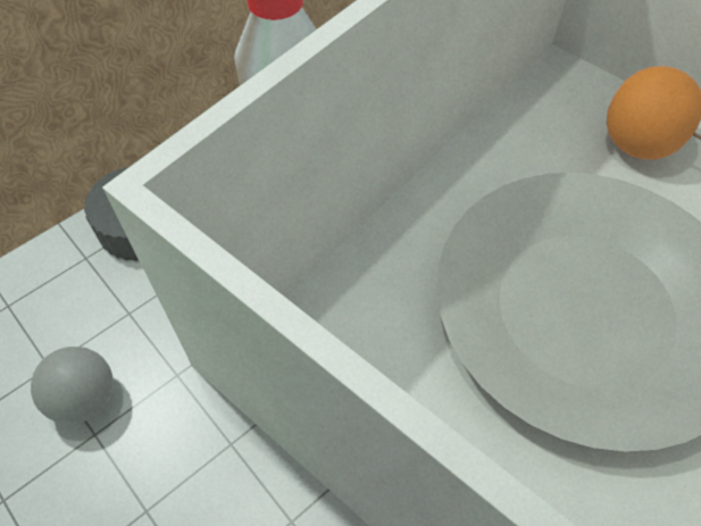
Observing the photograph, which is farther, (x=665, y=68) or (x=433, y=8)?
(x=665, y=68)

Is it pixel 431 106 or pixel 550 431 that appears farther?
pixel 431 106

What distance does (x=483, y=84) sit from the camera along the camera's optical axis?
48.2 centimetres

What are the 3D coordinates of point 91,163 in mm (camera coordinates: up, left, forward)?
(132, 341, 878)

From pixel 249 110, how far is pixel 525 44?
11.75 inches

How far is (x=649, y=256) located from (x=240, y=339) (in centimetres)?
29.1

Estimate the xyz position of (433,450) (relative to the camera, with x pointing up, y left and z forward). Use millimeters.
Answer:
(-57, -25, 202)

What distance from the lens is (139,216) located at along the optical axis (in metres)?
0.25

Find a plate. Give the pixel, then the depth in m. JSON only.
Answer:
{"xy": [586, 309], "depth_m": 0.413}

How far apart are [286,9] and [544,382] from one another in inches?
9.87

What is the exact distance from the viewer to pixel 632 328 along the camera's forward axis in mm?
406

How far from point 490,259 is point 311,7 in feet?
2.19

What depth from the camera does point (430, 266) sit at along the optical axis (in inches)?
17.13

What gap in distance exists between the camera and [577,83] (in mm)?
527

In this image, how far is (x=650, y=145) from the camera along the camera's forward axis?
449mm

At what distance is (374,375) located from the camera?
0.706ft

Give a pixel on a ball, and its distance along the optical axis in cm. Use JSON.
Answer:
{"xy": [72, 384], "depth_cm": 35.2}

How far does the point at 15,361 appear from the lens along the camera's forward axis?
1.321 ft

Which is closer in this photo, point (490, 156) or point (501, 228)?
point (501, 228)
